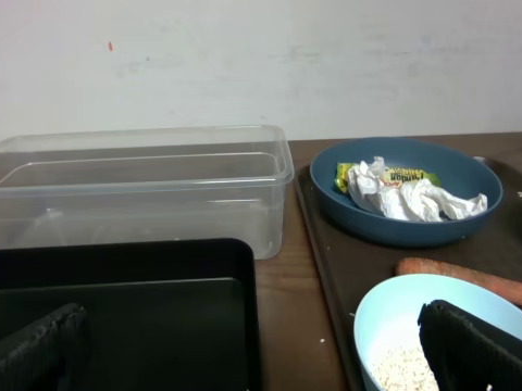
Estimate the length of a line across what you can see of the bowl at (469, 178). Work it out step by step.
True size ≈ 18.8 cm
Edges: (317, 192), (501, 192)
Apparent size = 501 − 317 = 184 px
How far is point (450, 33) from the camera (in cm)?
53.5
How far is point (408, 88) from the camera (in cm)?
57.7
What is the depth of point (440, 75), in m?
0.568
